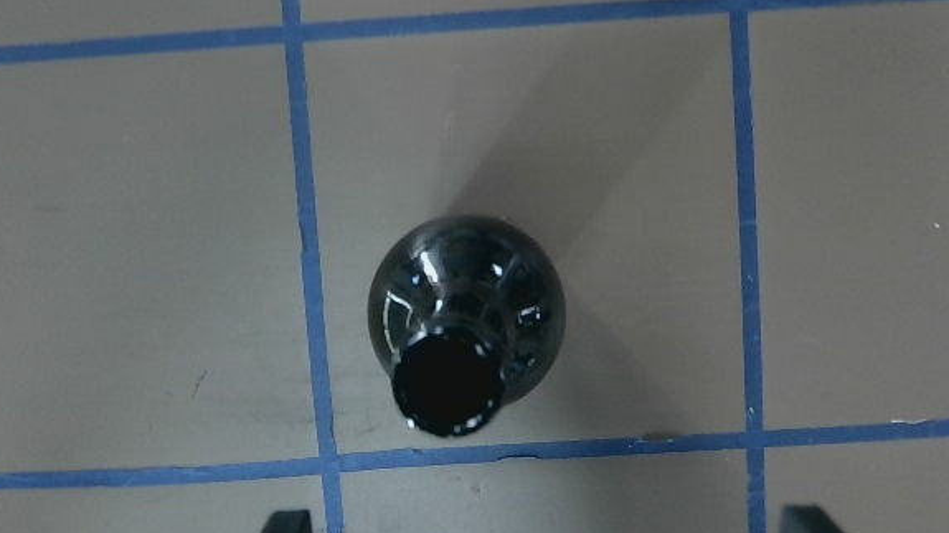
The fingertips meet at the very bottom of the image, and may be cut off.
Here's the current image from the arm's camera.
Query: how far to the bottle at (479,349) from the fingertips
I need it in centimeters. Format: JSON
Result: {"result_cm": 4.4}
